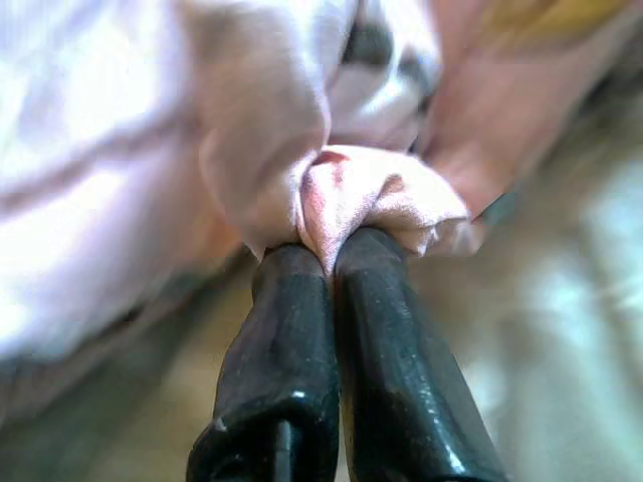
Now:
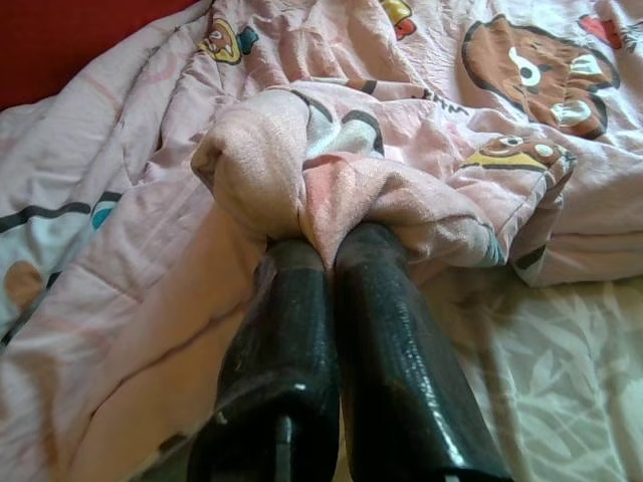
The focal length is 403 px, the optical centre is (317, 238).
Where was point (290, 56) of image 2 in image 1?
out of view
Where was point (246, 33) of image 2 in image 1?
out of view
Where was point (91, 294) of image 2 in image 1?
out of view
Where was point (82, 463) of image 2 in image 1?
out of view
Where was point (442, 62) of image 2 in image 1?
out of view
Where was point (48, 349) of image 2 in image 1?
out of view
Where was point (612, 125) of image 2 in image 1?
out of view
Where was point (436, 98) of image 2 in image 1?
out of view
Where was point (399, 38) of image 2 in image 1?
out of view
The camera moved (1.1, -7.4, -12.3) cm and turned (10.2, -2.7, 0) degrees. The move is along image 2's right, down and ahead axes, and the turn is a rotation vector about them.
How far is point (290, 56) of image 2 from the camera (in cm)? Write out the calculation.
Same point in image 1: out of view, so can't triangulate
Estimated depth ≈ 50.4 cm
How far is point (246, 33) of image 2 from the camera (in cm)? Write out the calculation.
Same point in image 1: out of view, so can't triangulate
Estimated depth ≈ 53.4 cm
